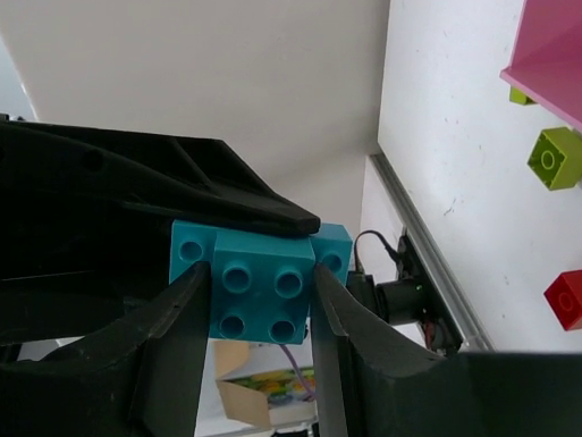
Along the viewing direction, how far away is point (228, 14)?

about 0.622 meters

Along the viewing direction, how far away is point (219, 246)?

about 0.137 meters

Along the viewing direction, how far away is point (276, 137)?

about 0.769 meters

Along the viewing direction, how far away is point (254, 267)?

about 0.137 meters

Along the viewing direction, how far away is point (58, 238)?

about 0.175 meters

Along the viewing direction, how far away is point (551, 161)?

about 0.323 meters

